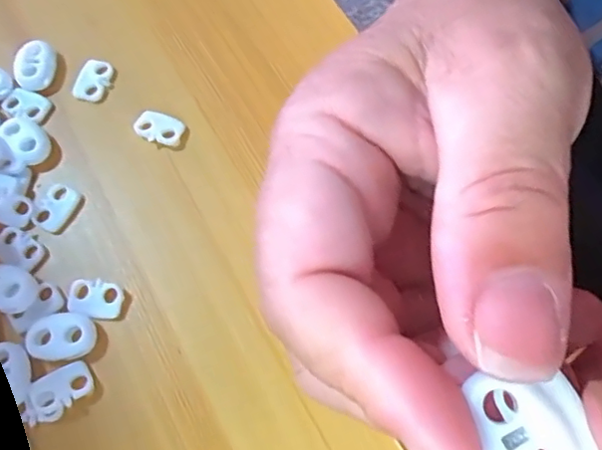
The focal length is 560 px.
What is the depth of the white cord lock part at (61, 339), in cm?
18.5
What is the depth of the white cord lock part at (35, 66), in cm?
22.8
